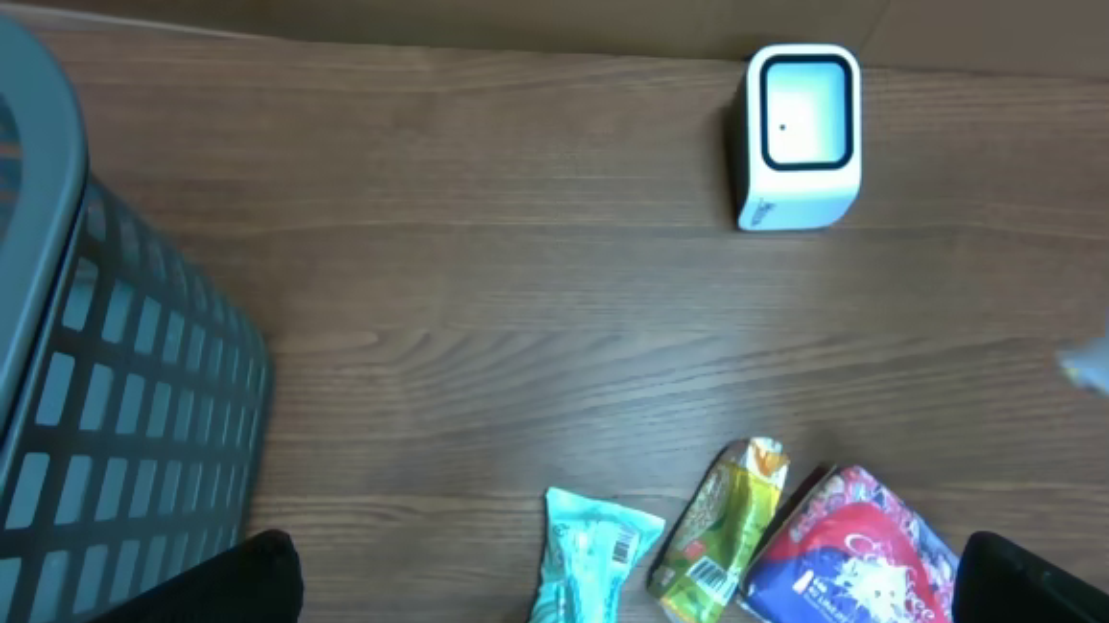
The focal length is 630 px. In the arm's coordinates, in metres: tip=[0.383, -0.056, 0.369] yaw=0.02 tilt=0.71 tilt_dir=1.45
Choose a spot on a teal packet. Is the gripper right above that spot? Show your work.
Teal packet: pixel (603, 535)
Going straight down, the gripper lands at: (557, 516)
Error right in the picture ≈ 0.032 m
Error up in the picture ≈ -0.013 m
Picture right, in the arm's axes = (cos(yaw), sin(yaw)) = (cos(0.02), sin(0.02)) = (1.000, 0.020)
Picture up, in the arm's axes = (-sin(yaw), cos(yaw)) = (-0.020, 1.000)
Move = error right × picture right + error up × picture up = 0.032 × (1.000, 0.020) + (-0.013) × (-0.020, 1.000) = (0.032, -0.012) m
Target = tip + move = (0.383, -0.056) + (0.032, -0.012) = (0.415, -0.068) m
Length of the move = √(0.032² + (-0.012)²) = 0.034 m
Lined up (within 0.02 m)? 0.034 ≥ 0.02, so no
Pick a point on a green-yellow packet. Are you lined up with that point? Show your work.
Green-yellow packet: pixel (697, 576)
Going straight down, the gripper lands at: (557, 516)
Error right in the picture ≈ 0.090 m
Error up in the picture ≈ -0.037 m
Picture right, in the arm's axes = (cos(yaw), sin(yaw)) = (cos(0.02), sin(0.02)) = (1.000, 0.020)
Picture up, in the arm's axes = (-sin(yaw), cos(yaw)) = (-0.020, 1.000)
Move = error right × picture right + error up × picture up = 0.090 × (1.000, 0.020) + (-0.037) × (-0.020, 1.000) = (0.091, -0.035) m
Target = tip + move = (0.383, -0.056) + (0.091, -0.035) = (0.474, -0.091) m
Length of the move = √(0.091² + (-0.035)²) = 0.097 m
Lined up (within 0.02 m)? 0.097 ≥ 0.02, so no
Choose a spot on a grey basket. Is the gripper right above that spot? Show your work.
Grey basket: pixel (135, 355)
Going straight down, the gripper lands at: (557, 516)
Error right in the picture ≈ -0.193 m
Error up in the picture ≈ 0.071 m
Picture right, in the arm's axes = (cos(yaw), sin(yaw)) = (cos(0.02), sin(0.02)) = (1.000, 0.020)
Picture up, in the arm's axes = (-sin(yaw), cos(yaw)) = (-0.020, 1.000)
Move = error right × picture right + error up × picture up = -0.193 × (1.000, 0.020) + 0.071 × (-0.020, 1.000) = (-0.194, 0.067) m
Target = tip + move = (0.383, -0.056) + (-0.194, 0.067) = (0.189, 0.011) m
Length of the move = √((-0.194)² + 0.067²) = 0.205 m
Lined up (within 0.02 m)? 0.205 ≥ 0.02, so no
